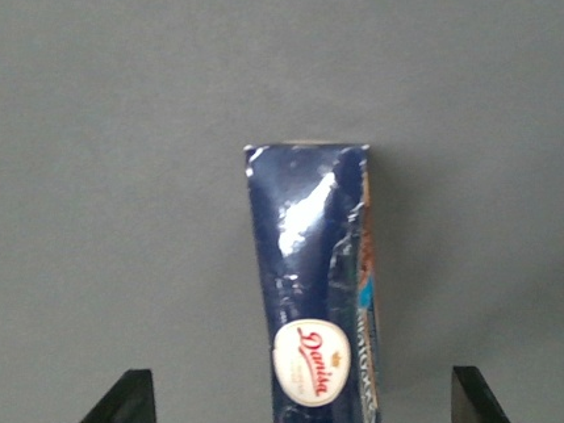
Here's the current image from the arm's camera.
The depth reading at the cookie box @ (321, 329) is 18.2 cm.
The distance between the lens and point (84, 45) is 30.6 cm.
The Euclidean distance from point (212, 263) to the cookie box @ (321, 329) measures 13.2 cm.
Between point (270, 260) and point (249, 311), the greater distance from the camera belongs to point (249, 311).
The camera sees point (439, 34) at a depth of 26.6 cm.
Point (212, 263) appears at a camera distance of 30.2 cm.
